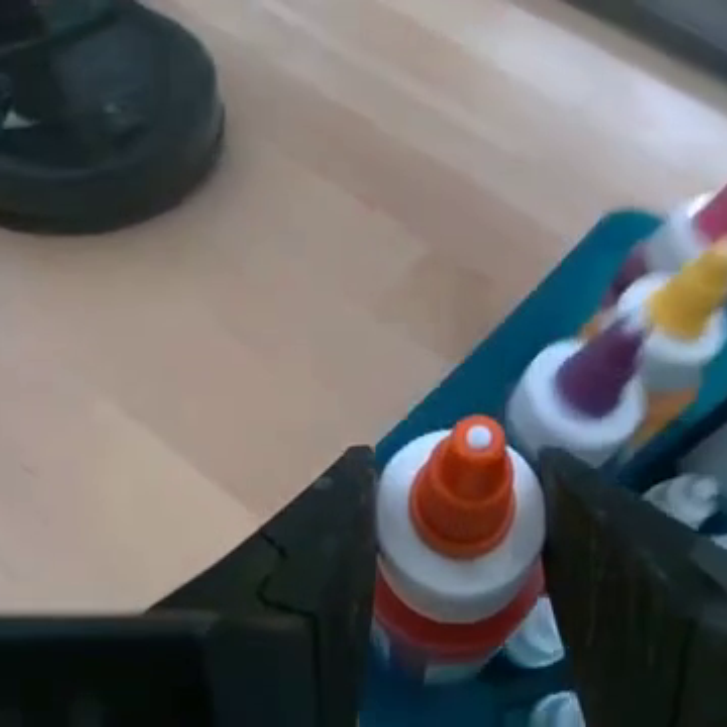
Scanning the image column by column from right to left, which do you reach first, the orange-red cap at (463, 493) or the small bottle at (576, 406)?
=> the small bottle
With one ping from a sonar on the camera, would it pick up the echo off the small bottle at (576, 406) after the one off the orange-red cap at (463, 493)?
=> yes
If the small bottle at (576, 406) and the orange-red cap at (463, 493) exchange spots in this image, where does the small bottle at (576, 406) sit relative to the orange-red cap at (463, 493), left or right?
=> left
